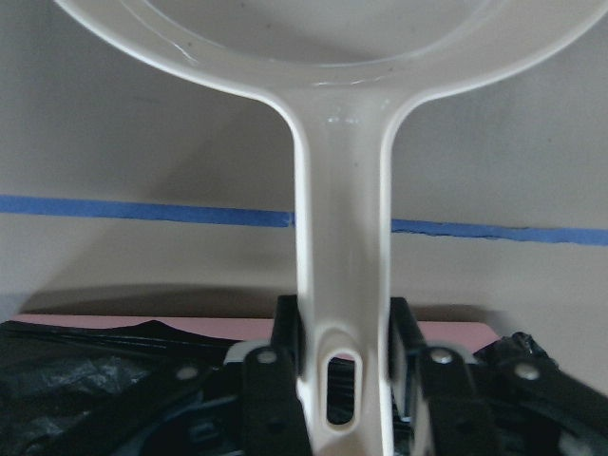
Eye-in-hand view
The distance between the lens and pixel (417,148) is 0.23 meters.
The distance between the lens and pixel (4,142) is 0.21 meters.
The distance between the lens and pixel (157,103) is 0.21 meters.
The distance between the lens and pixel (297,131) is 0.14 meters.
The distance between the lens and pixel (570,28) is 0.14 meters.
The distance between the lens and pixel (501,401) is 0.10 meters.
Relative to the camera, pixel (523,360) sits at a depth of 0.11 meters.
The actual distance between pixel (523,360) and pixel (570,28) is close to 0.10 meters.
